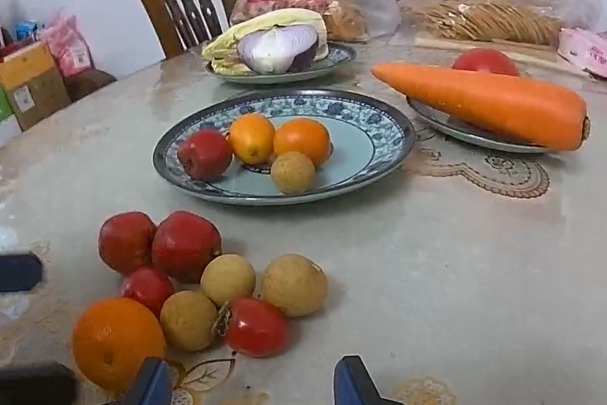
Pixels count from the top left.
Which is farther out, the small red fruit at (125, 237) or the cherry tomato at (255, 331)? small red fruit
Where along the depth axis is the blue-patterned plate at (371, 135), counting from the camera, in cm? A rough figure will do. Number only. 28
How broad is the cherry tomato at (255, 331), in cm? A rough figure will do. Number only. 2
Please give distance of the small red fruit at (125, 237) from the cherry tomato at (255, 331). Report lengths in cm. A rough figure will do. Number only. 8
